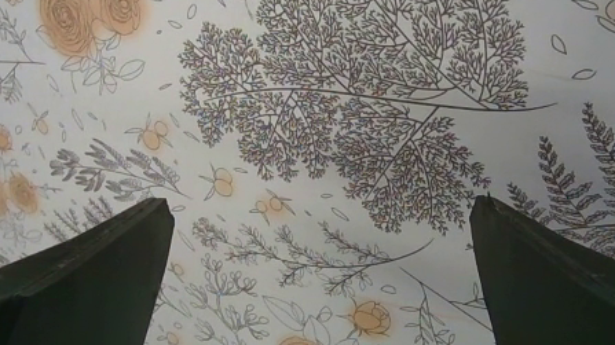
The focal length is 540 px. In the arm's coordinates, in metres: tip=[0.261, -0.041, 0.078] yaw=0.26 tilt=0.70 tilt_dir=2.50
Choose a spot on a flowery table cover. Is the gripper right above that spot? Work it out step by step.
Flowery table cover: pixel (353, 78)
Going straight down, the gripper lands at: (406, 135)
Error right in the image ≈ -0.023 m
Error up in the image ≈ 0.020 m
Image right, in the arm's axes = (cos(yaw), sin(yaw)) = (cos(0.26), sin(0.26)) = (0.966, 0.257)
Image up, in the arm's axes = (-sin(yaw), cos(yaw)) = (-0.257, 0.966)
Move = error right · image right + error up · image up = -0.023 · (0.966, 0.257) + 0.020 · (-0.257, 0.966) = (-0.027, 0.013) m
New position = tip + move = (0.261, -0.041) + (-0.027, 0.013) = (0.234, -0.028) m
Distance to move = √((-0.027)² + 0.013²) = 0.030 m
Lined up (within 0.02 m)? 0.030 ≥ 0.02, so no
